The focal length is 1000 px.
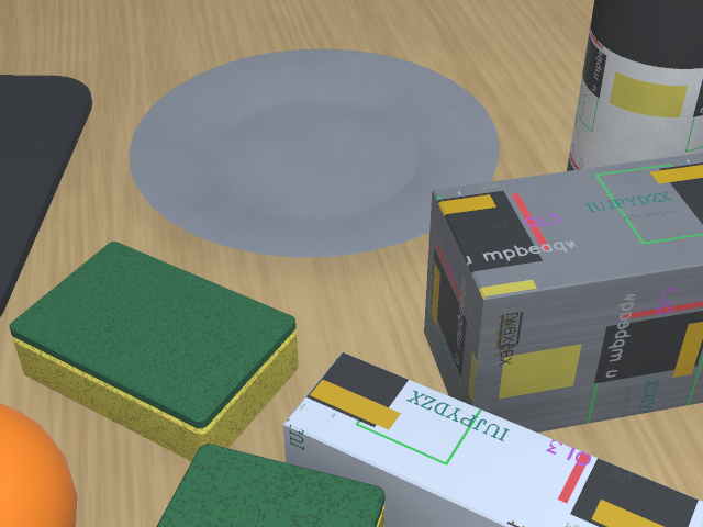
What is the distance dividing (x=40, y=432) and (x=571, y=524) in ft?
0.57

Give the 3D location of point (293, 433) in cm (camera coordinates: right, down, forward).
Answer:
(-2.0, 5.9, 34.8)

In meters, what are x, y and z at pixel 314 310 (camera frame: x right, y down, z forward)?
(-0.016, 0.021, 0.446)

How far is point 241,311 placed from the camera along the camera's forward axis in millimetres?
402

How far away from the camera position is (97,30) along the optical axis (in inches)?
25.48

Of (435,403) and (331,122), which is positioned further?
(331,122)

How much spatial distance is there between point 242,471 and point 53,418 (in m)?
0.10

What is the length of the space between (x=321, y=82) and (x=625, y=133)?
0.22 meters

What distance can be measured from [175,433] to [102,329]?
0.05m

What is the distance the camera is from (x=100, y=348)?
1.269ft

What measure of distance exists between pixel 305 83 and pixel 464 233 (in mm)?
244

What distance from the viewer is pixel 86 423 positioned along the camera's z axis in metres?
0.40

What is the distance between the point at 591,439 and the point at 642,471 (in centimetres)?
2.2

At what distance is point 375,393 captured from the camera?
35.7cm

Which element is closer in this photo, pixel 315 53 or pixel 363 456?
pixel 363 456

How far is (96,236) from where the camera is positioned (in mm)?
486

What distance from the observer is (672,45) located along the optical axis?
14.65 inches

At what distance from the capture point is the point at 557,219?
0.37 meters

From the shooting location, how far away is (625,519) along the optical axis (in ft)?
1.04

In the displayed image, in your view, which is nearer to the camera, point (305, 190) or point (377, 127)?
point (305, 190)

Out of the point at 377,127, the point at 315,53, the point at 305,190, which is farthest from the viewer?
the point at 315,53

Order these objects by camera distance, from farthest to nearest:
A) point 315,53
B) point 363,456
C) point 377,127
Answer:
point 315,53 → point 377,127 → point 363,456

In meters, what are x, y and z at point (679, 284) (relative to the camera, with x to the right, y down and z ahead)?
(0.116, 0.008, 0.353)
